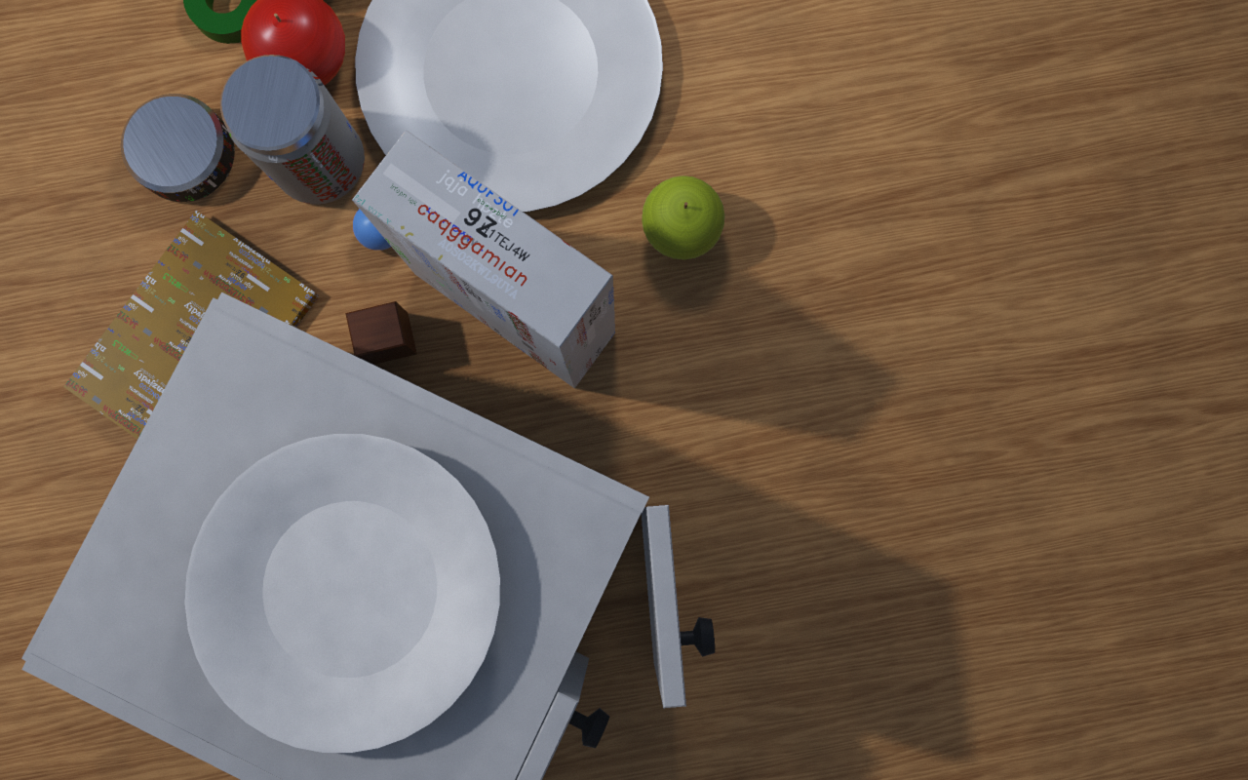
What's the camera's distance to point [189, 192]? Roughly is fine.
36 in
What's the range from the camera to the block near [381, 332]? Roughly is fine.
34 in
Seen from the camera, which is farther off, the plate near [342, 593] or point [602, 61]?
point [602, 61]
Compute the depth of the can near [177, 147] in camera coordinates. Roughly is fine.
35 in
What is the depth value of point [1091, 30]? Roughly is fine.
37 in
Is point [55, 668] less than 10 in from the camera? True or false?
false
i need the depth for point [1246, 751]
Roughly is fine.
35 in
